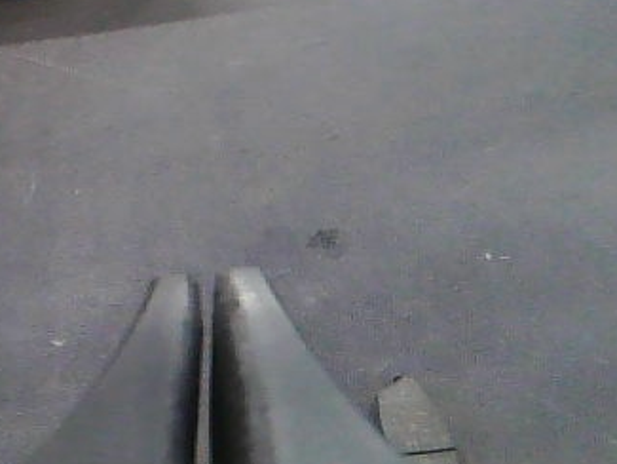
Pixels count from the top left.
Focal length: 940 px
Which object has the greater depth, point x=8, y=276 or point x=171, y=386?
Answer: point x=8, y=276
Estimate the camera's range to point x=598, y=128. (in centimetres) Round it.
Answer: 74
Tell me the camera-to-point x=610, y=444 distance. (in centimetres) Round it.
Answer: 51
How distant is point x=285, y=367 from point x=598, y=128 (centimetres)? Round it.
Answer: 68
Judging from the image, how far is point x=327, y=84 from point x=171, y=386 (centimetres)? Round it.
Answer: 73
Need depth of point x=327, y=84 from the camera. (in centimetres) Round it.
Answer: 81
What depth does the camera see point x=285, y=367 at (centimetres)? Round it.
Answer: 10
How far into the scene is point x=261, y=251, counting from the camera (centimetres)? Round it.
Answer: 63
